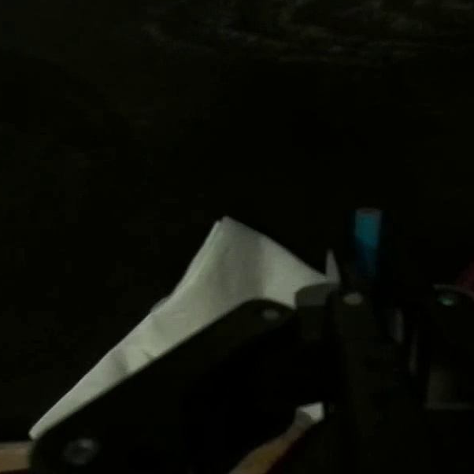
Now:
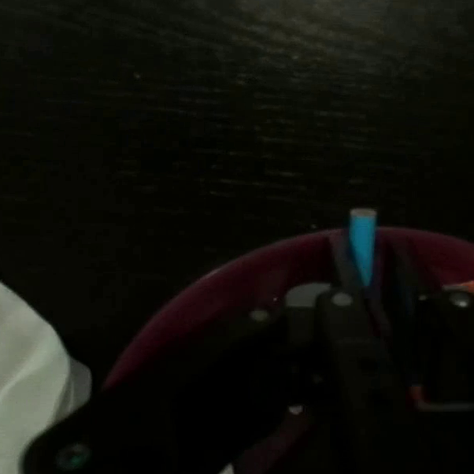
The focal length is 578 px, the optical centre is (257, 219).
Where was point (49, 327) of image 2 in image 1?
hidden
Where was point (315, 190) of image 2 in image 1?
out of view
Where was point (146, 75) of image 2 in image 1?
[415, 90]
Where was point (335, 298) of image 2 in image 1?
on the gripper
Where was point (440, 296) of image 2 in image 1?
on the gripper
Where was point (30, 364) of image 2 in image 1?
hidden
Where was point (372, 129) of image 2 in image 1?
out of view
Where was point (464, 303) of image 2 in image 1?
on the gripper
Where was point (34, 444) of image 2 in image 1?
on the gripper
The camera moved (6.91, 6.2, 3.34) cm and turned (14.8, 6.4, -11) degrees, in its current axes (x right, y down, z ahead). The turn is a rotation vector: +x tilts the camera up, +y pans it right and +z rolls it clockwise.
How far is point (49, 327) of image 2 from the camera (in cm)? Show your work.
Match in image 1: hidden, so can't triangulate
Estimated depth ≈ 19.2 cm
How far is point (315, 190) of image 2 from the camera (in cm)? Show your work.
Match in image 1: out of view, so can't triangulate
Estimated depth ≈ 19.0 cm
